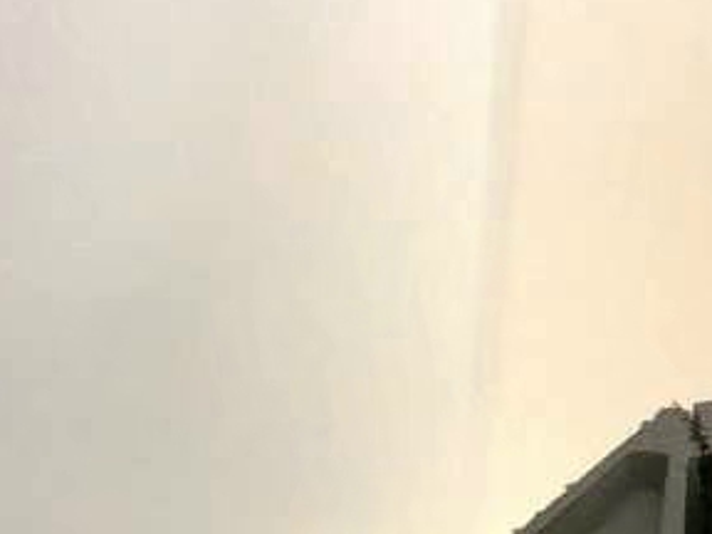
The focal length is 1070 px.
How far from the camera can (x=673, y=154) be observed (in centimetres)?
58.9

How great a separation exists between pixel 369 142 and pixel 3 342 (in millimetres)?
206

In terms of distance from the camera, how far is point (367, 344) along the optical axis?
538mm

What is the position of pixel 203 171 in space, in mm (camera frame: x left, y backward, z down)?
(49, -386, -32)

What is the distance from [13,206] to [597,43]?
0.36m

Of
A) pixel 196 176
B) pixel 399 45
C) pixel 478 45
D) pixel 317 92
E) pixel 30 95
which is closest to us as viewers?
pixel 30 95

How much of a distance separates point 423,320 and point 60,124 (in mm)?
303

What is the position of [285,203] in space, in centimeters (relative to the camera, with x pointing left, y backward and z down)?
(2.5, -43.9, -2.5)

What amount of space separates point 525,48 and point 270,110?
0.784 ft

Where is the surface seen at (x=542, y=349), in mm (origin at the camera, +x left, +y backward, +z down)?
(-122, -695, 54)

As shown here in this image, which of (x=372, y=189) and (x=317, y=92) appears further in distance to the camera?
(x=372, y=189)

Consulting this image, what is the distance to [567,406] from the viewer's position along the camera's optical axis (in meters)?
0.70

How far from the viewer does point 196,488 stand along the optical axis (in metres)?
0.43

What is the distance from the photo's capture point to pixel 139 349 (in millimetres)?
381

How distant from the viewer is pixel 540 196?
0.65m

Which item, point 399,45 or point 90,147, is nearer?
point 90,147

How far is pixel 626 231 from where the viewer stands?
0.63 meters

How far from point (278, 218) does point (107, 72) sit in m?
0.12

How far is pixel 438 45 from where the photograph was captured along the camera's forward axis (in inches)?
20.72

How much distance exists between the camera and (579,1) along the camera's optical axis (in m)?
0.58

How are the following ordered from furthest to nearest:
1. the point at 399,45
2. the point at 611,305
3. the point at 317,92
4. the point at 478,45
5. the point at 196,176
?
the point at 611,305
the point at 478,45
the point at 399,45
the point at 317,92
the point at 196,176

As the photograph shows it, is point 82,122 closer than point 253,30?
Yes

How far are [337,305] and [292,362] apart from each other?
0.118ft
